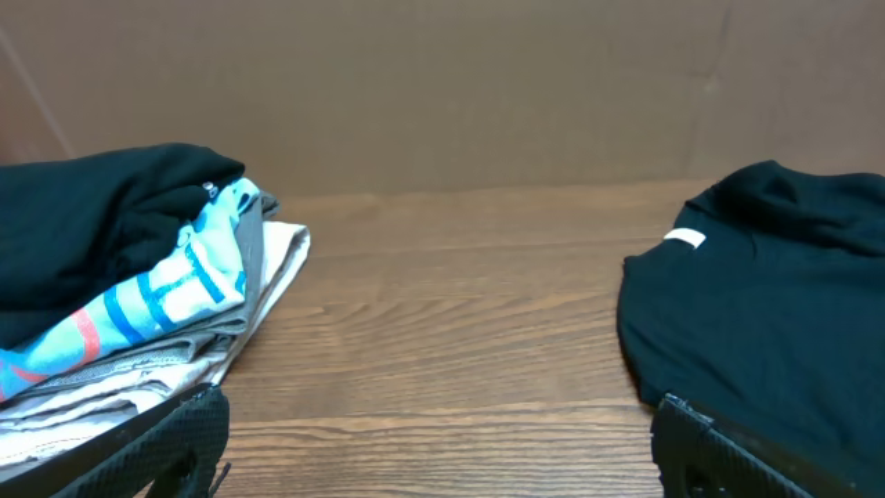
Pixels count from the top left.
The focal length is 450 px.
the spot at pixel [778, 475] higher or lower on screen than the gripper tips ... Lower.
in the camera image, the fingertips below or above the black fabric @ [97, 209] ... Below.
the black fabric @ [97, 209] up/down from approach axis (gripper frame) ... Down 4.1 centimetres.
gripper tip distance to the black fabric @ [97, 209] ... 33.8 centimetres.
